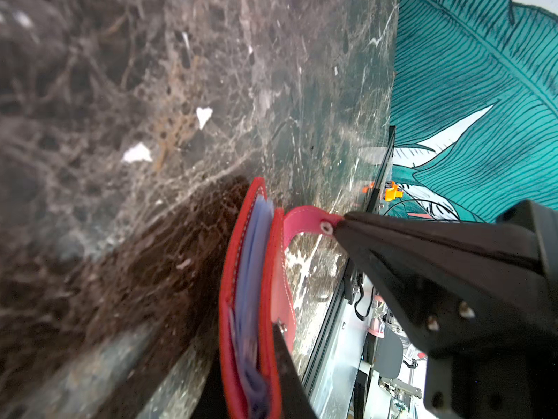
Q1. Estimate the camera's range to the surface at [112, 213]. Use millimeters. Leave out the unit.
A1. 59

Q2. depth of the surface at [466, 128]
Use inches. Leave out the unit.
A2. 21.0

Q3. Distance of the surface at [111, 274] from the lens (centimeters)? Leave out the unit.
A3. 6.1

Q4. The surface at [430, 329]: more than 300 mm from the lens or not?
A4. No

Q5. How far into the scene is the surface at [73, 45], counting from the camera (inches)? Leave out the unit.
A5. 1.8

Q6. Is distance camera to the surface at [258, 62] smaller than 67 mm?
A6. No

